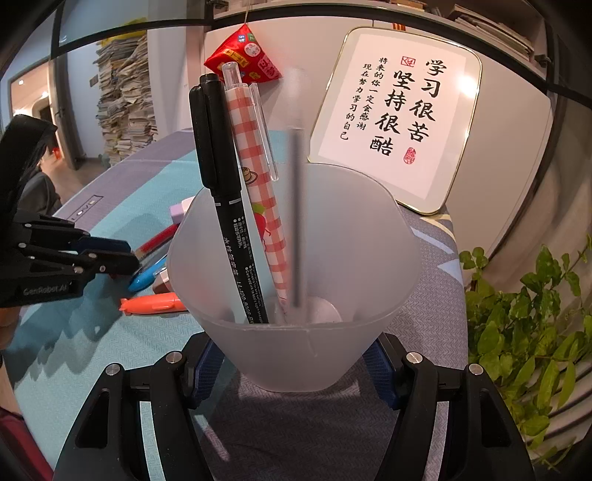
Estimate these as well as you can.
estimated depth of point (156, 284): 138 millimeters
estimated depth of point (152, 121): 789 millimeters
estimated depth of point (403, 366): 71 millimeters
estimated depth of point (113, 160): 1137 millimeters
